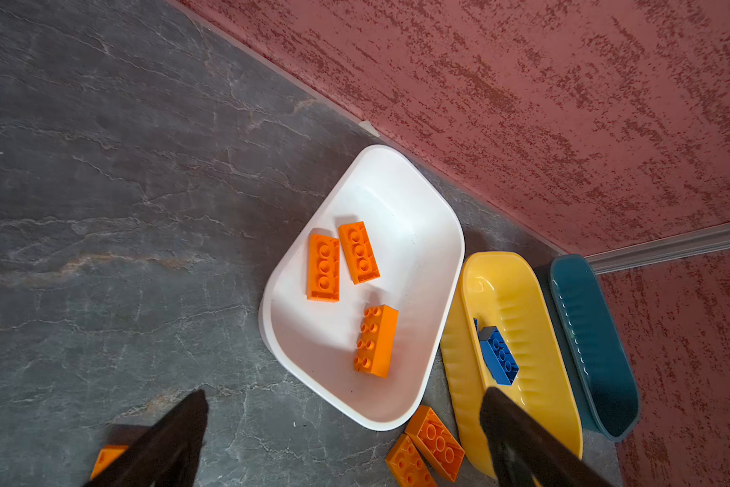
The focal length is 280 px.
- end effector centering move for the orange brick at pixel 436,443: 3.8 inches right and 8.3 inches down.
- L/R of the blue brick at pixel 502,365 w.r.t. gripper: Right.
- L/R of the white container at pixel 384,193 w.r.t. gripper: Right.
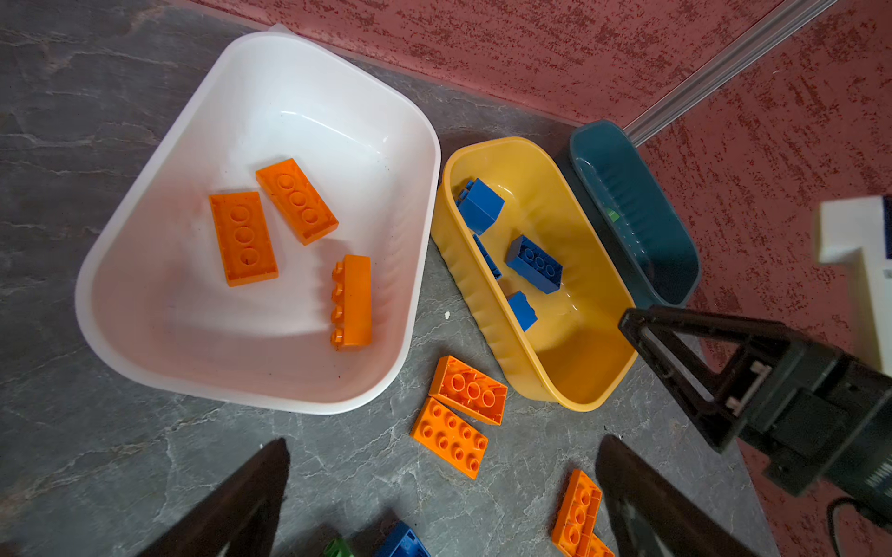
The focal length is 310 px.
- end effector centering move for the blue brick at pixel 478,202: 1.6 inches right and 0.3 inches up.
- L/R of the orange brick at pixel 243,235 w.r.t. gripper: Left.
- L/R of the white container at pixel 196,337 w.r.t. gripper: Left.
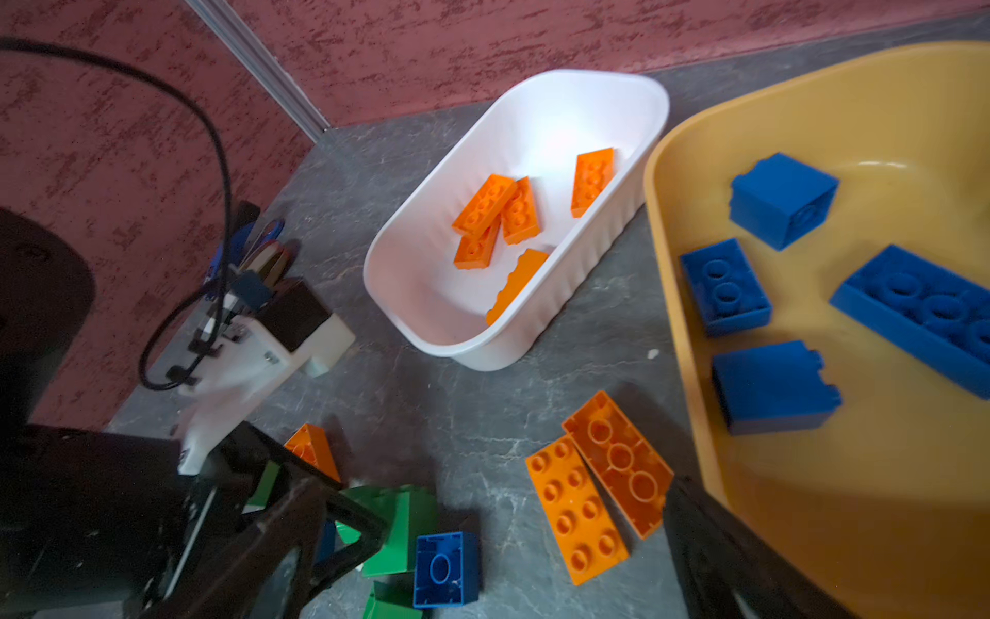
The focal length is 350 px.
- end effector centering move for the green lego at pixel 407,506: 1.9 inches left and 4.5 inches down.
- L/R of the white tub at pixel 562,114 w.r.t. gripper: Right.
- L/R of the orange brick at pixel 593,549 w.r.t. gripper: Right.
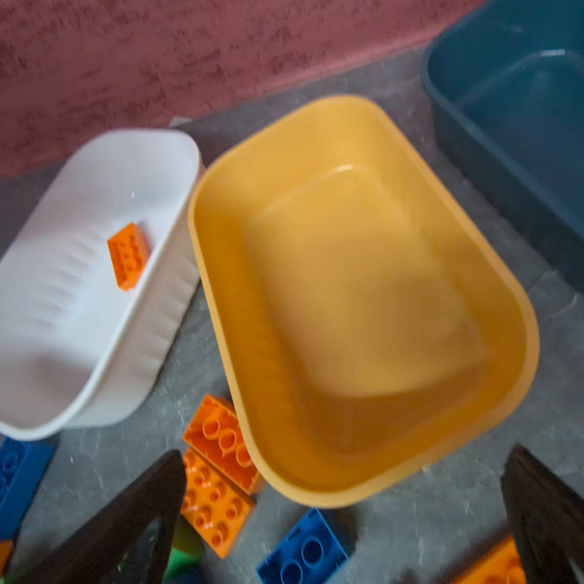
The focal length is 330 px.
- end effector centering move for the orange brick at pixel 216,505: 3.2 inches left and 5.4 inches down.
- L/R of the yellow tub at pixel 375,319 w.r.t. gripper: Right.
- L/R of the white container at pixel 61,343 w.r.t. gripper: Left.
